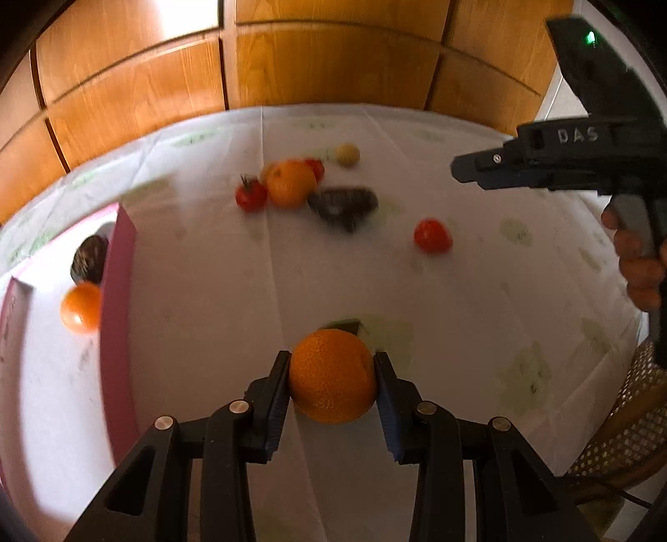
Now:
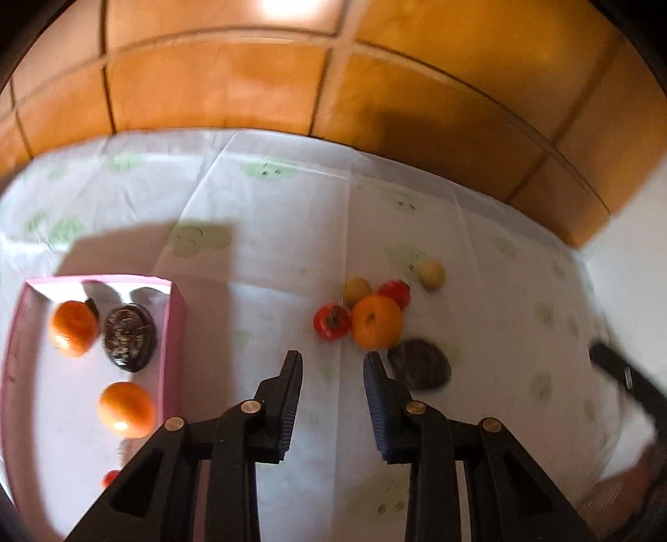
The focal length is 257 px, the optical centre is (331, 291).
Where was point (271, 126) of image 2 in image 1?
[194, 116]
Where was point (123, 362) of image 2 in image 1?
[85, 277]
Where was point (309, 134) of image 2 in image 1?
[226, 109]
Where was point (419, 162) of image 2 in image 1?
[327, 100]
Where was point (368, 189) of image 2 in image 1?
[280, 124]
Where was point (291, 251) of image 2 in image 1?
[216, 173]
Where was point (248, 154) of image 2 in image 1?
[177, 136]
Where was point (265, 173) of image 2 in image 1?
[192, 141]
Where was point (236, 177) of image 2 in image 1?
[169, 151]
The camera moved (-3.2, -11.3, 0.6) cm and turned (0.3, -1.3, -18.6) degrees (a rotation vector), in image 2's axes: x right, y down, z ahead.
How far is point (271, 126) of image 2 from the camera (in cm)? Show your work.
In image 1: (194, 116)
Lens distortion: too large to triangulate
Depth by eye ≈ 31.7 cm
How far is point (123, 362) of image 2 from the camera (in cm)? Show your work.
In image 1: (85, 277)
Lens distortion: too large to triangulate
Depth by eye ≈ 11.9 cm
